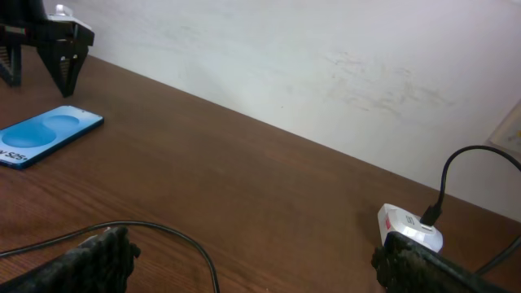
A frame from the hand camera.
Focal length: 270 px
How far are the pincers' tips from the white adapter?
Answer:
31.6 centimetres
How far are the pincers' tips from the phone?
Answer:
39.5 centimetres
